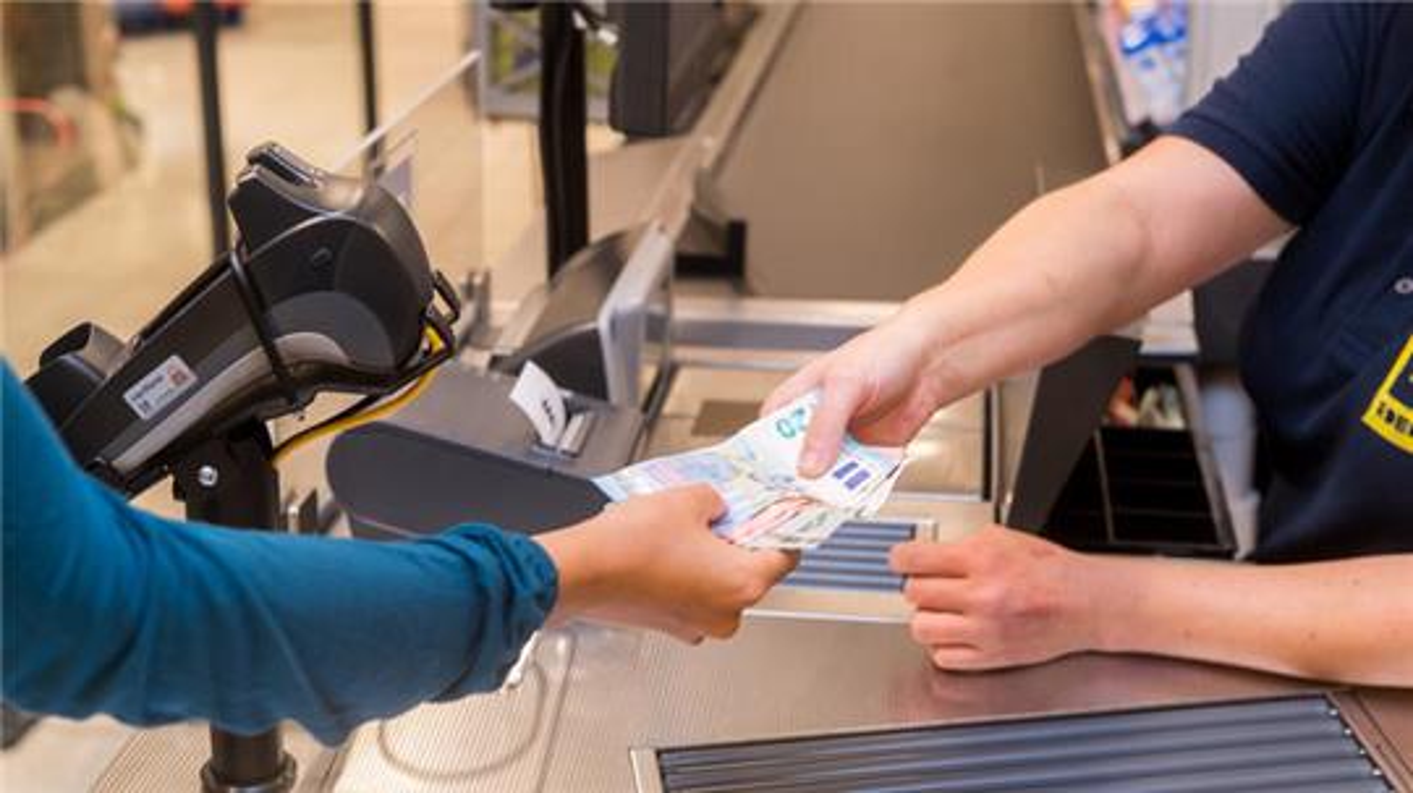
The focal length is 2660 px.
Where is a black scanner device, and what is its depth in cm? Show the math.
Location: (257, 328)
Edges: (64, 438), (419, 239)
Size in pixels = sqrt((419 - 64)^2 + (438 - 239)^2) = 407 px
Actual size: about 20.0 cm
Distance from the camera = focal length * actual size / size in pixels = 2660 * 20.0 / 407 = 130.7 cm
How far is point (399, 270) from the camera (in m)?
1.30
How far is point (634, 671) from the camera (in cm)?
159.4
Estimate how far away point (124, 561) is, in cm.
110.2
